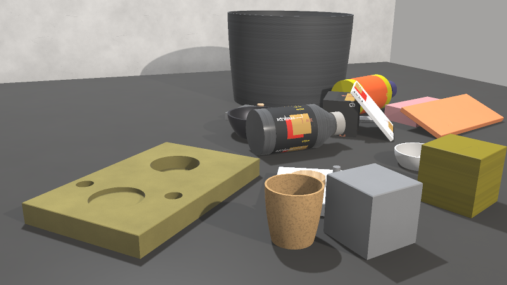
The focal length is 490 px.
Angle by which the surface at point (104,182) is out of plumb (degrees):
90
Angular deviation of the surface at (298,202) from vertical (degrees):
2
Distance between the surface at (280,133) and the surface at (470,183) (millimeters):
221
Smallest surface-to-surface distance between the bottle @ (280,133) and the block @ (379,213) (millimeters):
172
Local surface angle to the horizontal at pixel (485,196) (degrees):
90
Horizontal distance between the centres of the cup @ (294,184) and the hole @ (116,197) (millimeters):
153
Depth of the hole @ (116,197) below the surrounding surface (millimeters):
4
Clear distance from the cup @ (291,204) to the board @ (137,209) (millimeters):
66
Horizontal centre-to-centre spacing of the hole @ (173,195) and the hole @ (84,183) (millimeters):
88
